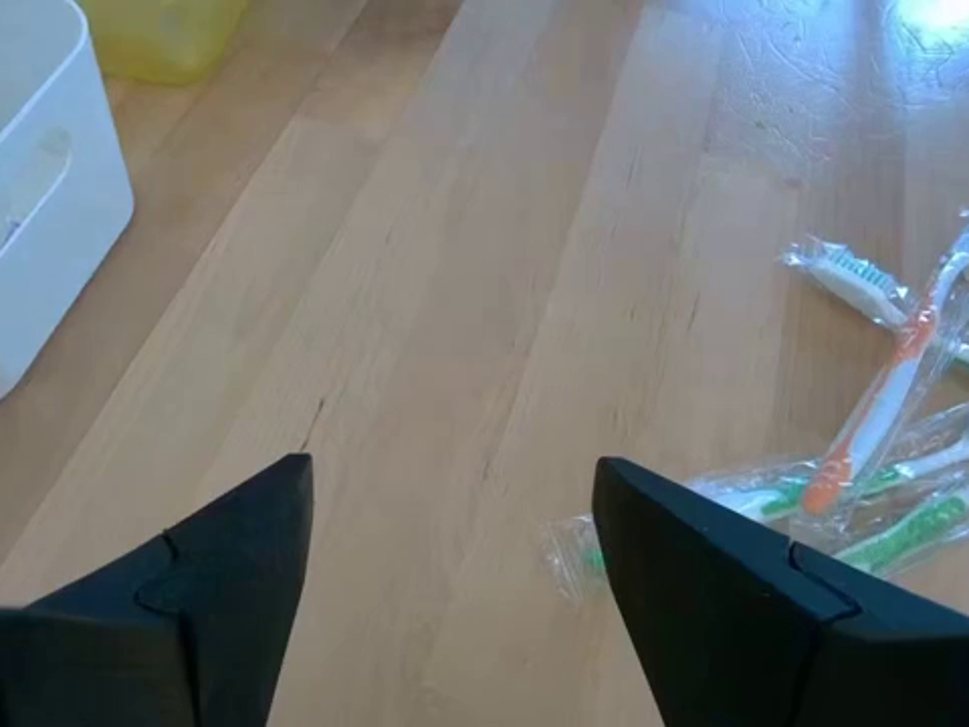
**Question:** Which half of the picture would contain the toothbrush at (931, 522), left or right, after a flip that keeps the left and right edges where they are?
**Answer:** right

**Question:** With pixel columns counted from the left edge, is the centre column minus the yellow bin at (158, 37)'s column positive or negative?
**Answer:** positive

